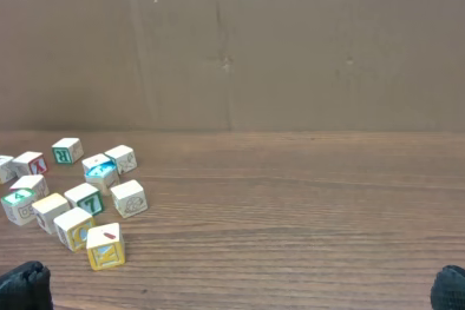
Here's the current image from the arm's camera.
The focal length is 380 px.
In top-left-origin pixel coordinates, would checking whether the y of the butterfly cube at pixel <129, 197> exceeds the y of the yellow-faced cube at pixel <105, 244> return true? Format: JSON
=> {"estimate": "no"}
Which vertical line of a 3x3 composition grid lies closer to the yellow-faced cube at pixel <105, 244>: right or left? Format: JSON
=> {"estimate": "left"}
